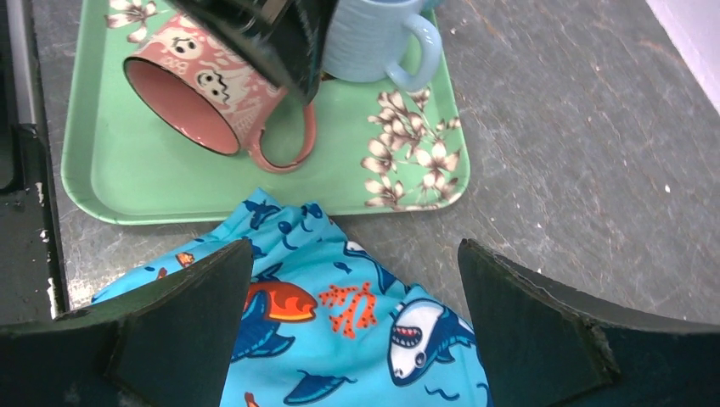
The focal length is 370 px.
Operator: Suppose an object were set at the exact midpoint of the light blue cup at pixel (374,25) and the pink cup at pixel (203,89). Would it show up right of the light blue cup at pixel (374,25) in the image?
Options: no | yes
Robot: no
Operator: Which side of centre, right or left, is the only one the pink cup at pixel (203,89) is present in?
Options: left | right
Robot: left
